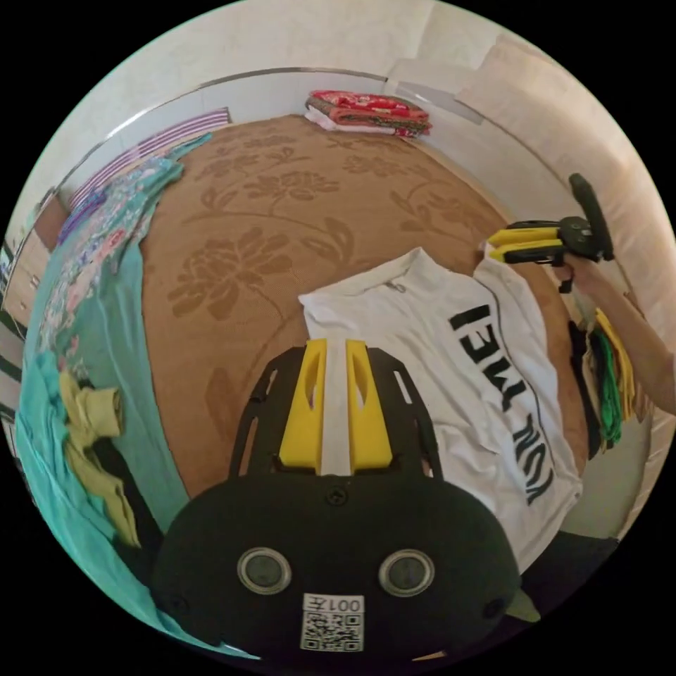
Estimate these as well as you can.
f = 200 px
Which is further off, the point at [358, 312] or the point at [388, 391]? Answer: The point at [358, 312], it's more distant.
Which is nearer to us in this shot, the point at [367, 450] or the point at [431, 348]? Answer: Should be the point at [367, 450].
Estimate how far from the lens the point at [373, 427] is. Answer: Somewhere near 7.3 centimetres.
